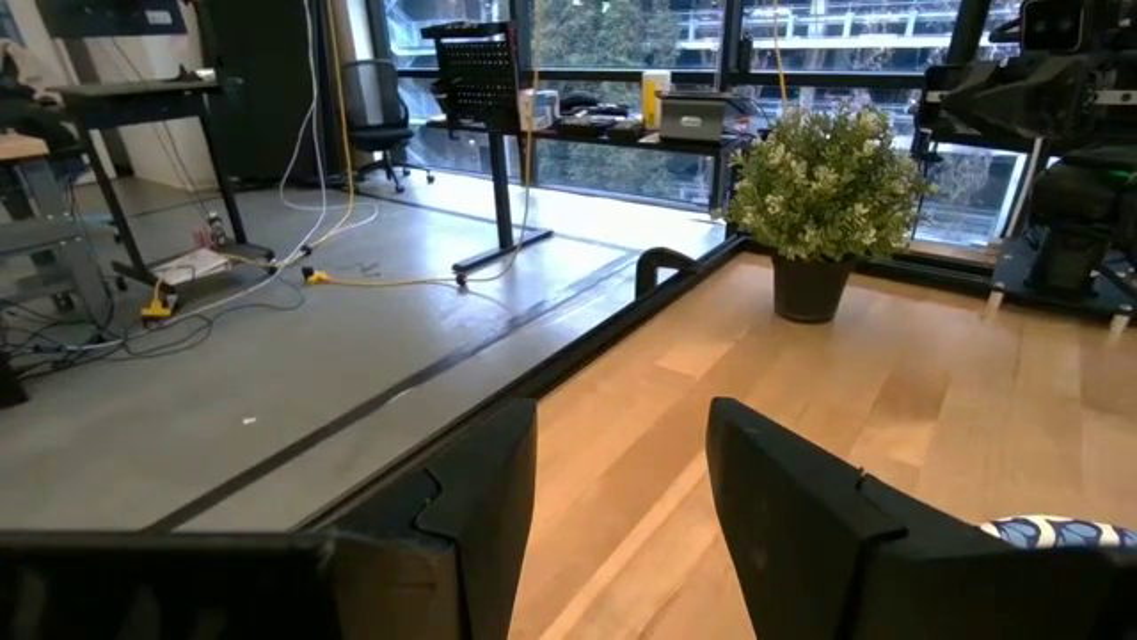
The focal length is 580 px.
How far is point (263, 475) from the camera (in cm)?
168.7
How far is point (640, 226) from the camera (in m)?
3.627
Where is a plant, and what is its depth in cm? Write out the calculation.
Pixel: (826, 189)
Opposite edges: (829, 112), (829, 258)
Size in the image = 258 - 112 = 146 px
Real size ≈ 14.5 cm
Depth = focal length * real size / size in the image = 580 * 14.5 / 146 = 57.6 cm
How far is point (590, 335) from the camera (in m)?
0.584
